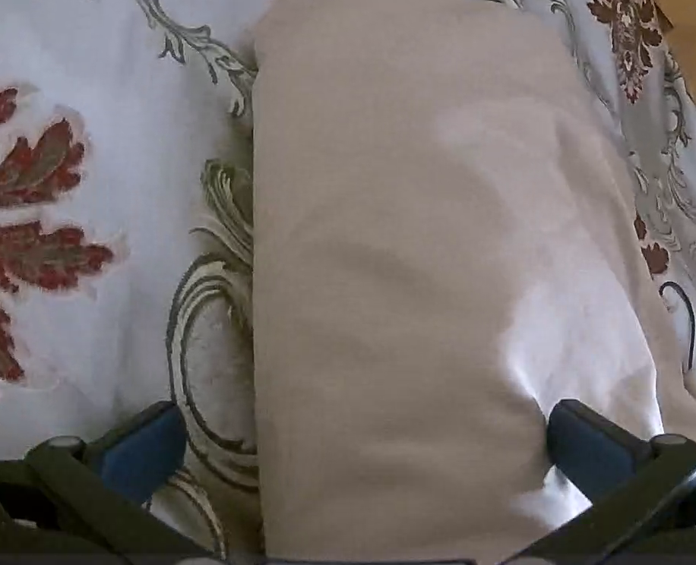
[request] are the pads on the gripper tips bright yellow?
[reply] no, they're dark blue
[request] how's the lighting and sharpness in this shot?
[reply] it's a bit soft and grainy, with a bright sheen on the right side of the fabric.
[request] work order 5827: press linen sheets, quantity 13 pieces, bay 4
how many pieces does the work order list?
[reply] 13 pieces
[request] the depth at the surface at (531,274)? Use cm. Roughly is fine. Don't use digits.
[reply] Sixteen centimetres
[request] camera distance: the surface at (525,112) less than the spot seen at (428,232)? Return a boolean.
[reply] False
[request] Compute the depth of the surface at (160,247) in camera coordinates. Use cm. Roughly is fine. Don't use digits.
[reply] Seventeen centimetres
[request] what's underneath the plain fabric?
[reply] a pale patterned fabric with red leafy motifs and scrolling designs.
[request] Pick the nearer of the surface at (420,83) and the surface at (355,329).
[reply] The surface at (355,329)
